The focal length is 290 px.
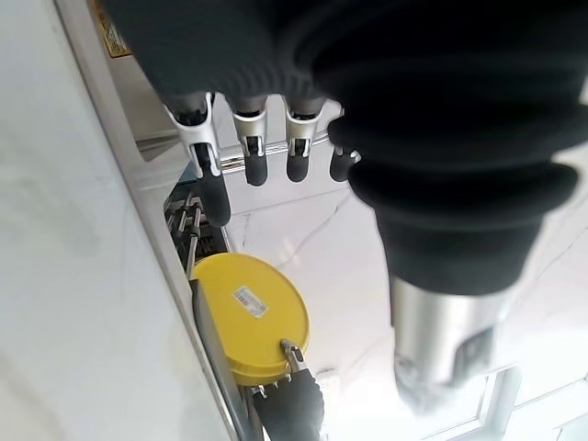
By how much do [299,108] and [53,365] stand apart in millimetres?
123

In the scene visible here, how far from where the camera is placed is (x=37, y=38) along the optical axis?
0.259 feet

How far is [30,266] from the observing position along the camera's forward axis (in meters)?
0.069

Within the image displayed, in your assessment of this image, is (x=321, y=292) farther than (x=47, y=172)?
Yes

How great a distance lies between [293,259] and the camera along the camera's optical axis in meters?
0.759

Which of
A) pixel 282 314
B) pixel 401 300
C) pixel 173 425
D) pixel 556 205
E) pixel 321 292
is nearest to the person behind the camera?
pixel 556 205

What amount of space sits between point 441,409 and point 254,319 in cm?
32.9

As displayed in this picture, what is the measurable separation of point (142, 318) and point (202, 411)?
0.273ft

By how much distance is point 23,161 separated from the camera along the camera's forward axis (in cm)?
6.8

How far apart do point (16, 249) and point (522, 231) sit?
107 millimetres

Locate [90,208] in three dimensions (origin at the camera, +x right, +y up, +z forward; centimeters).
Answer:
(-6.5, 0.9, 9.1)

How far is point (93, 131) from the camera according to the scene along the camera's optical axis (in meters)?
0.098

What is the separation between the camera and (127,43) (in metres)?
0.062

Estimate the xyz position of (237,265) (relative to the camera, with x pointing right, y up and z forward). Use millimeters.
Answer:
(-95, -45, 444)

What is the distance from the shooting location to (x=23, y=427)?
0.244ft

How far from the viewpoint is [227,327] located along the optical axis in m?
0.371

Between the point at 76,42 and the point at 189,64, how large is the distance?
6.3 cm

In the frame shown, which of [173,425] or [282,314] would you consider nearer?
[173,425]

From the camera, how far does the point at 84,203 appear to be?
8.8 centimetres

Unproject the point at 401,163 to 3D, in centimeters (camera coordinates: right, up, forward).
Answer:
(1.9, 1.4, 5.3)

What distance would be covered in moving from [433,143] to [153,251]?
0.404ft

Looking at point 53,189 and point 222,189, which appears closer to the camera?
point 53,189

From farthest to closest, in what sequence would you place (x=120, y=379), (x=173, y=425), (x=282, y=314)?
(x=282, y=314)
(x=173, y=425)
(x=120, y=379)
